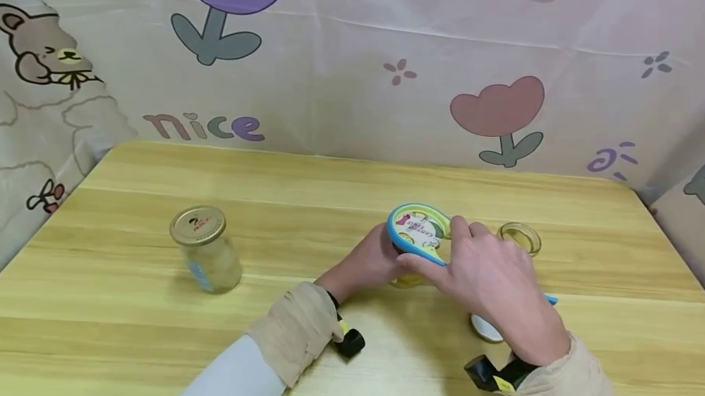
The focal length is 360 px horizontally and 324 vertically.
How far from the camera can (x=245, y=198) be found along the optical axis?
602mm

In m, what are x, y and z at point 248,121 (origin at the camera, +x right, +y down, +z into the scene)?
(-0.180, -0.148, 0.619)

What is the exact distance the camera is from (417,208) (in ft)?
1.493

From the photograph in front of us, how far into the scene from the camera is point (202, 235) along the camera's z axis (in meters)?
0.392

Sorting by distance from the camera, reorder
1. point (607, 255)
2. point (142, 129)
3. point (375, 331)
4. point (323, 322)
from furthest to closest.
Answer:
1. point (142, 129)
2. point (607, 255)
3. point (375, 331)
4. point (323, 322)

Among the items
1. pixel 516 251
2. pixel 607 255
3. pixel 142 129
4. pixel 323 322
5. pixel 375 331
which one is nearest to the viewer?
pixel 516 251

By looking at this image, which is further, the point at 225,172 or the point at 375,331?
the point at 225,172

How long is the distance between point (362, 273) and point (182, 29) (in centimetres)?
42.6

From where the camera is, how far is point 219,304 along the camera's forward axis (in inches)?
19.04

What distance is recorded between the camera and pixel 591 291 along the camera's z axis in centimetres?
52.5

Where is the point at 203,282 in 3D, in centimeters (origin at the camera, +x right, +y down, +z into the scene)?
(-18.1, 11.3, 46.0)

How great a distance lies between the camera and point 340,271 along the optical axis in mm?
461

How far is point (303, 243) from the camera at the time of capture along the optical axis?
551 millimetres

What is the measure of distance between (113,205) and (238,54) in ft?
1.069

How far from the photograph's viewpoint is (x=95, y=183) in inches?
23.71

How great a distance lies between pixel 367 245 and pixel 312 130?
271 millimetres

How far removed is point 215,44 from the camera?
486 mm

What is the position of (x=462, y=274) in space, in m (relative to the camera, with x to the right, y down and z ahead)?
(0.109, 0.084, 0.359)

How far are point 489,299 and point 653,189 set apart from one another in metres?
0.563

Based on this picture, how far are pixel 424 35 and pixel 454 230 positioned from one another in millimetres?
287

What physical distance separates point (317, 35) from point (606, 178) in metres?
0.638

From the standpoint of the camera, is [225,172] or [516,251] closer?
[516,251]

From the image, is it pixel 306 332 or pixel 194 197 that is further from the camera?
pixel 194 197
